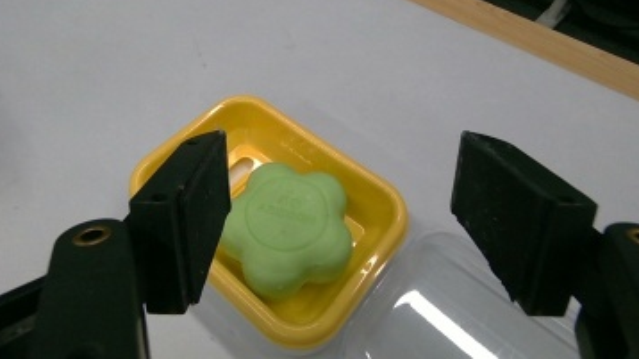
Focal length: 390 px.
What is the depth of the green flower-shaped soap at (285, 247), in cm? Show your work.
True size ≈ 5.7 cm
Edges: (274, 299), (302, 175)
Apparent size = √((302 − 274)² + (299 − 175)²) = 127 px
Depth = focal length × true size ÷ apparent size = 390 × 5.7 ÷ 127 = 17.5 cm
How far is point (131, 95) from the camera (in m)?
0.283
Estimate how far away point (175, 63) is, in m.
0.303
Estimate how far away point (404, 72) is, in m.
0.302
